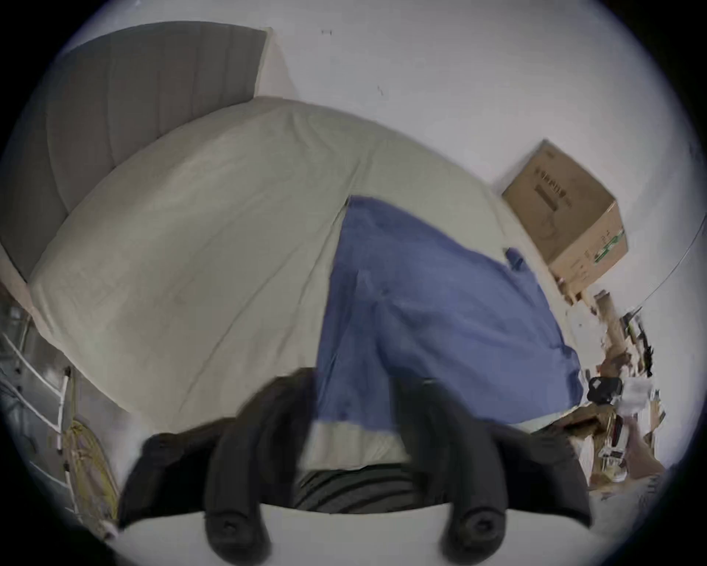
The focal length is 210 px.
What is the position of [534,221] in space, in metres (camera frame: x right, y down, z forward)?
(0.932, -0.322, 0.782)

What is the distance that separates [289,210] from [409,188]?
0.293 metres

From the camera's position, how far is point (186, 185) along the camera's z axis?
0.721 feet

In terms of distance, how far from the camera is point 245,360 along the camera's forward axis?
153 mm

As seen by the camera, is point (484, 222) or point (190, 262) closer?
point (190, 262)

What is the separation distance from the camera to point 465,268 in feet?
1.060

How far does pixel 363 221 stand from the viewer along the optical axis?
29.6 centimetres

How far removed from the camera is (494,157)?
86.3 cm

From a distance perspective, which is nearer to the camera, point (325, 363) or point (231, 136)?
point (325, 363)

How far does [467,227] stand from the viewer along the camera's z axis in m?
0.438

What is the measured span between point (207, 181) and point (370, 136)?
1.752ft

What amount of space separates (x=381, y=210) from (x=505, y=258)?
0.373 m

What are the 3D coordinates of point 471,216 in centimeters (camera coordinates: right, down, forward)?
(31.9, -18.5, 49.3)

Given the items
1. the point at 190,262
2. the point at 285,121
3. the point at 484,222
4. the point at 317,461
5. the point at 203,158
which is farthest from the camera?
the point at 484,222

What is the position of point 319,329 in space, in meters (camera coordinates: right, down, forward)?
(-0.033, 0.043, 0.192)

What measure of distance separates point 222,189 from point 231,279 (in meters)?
0.155

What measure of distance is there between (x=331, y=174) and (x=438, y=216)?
232 mm

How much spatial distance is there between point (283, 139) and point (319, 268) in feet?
1.144

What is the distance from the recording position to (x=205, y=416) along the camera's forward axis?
0.116 m

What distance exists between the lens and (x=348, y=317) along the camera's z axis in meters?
0.205

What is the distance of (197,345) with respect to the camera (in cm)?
14.1

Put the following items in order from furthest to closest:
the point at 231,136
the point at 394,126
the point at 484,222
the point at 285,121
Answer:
1. the point at 394,126
2. the point at 484,222
3. the point at 285,121
4. the point at 231,136

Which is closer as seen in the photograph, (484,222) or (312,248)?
(312,248)
